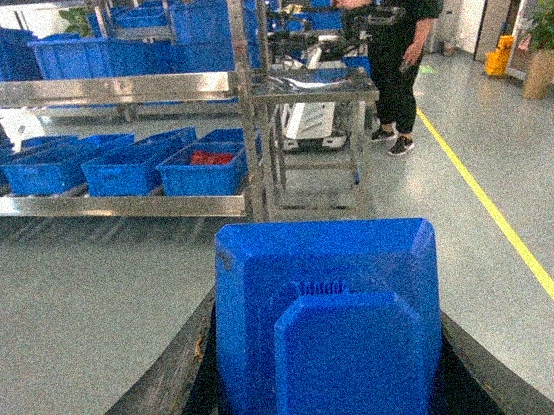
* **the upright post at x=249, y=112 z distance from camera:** 1516mm
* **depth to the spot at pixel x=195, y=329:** 73mm
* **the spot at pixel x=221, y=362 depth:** 72mm
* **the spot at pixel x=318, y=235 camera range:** 71mm
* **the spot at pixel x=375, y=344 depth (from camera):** 65mm
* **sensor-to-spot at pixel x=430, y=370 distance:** 71mm
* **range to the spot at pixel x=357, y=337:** 64mm
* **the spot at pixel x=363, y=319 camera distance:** 64mm
